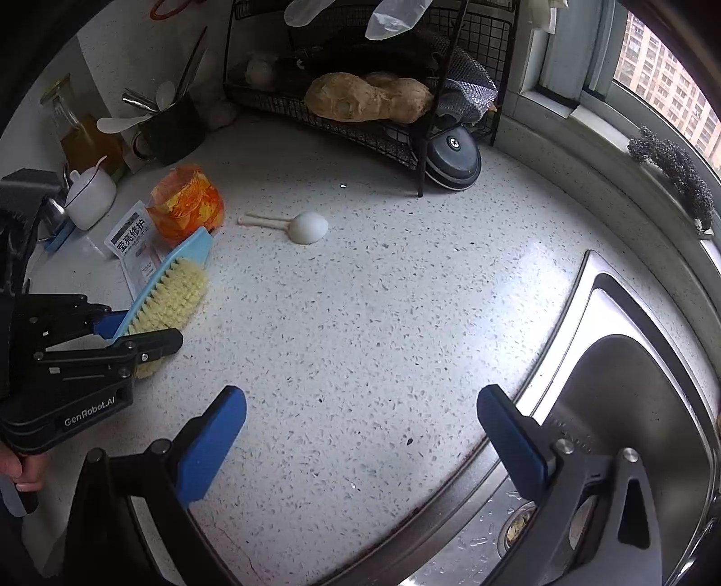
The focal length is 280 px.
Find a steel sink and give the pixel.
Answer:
(631,406)

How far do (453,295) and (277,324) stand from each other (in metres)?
0.117

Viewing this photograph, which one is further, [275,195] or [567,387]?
[275,195]

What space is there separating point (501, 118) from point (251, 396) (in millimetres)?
351

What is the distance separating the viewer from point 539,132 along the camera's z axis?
0.675 feet

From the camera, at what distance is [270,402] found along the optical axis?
0.151m

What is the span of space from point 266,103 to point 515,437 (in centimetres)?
40.6

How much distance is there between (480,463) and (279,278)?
0.177 m

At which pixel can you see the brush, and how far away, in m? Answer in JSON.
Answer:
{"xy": [167, 293], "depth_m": 0.147}

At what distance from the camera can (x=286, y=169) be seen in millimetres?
248

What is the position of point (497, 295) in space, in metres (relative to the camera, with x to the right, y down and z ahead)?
(0.093, -0.008, 0.175)

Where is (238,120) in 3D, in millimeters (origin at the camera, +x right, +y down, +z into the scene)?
(-199, -298, 330)

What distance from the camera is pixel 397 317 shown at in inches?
6.74

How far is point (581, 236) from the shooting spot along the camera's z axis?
0.651 feet

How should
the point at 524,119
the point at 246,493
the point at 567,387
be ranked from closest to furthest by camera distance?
the point at 246,493, the point at 567,387, the point at 524,119

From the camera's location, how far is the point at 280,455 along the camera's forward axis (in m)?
0.137

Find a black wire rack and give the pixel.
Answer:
(423, 154)

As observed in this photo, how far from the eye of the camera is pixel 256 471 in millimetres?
132

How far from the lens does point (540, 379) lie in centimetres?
14.4

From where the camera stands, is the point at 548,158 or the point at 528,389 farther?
the point at 548,158
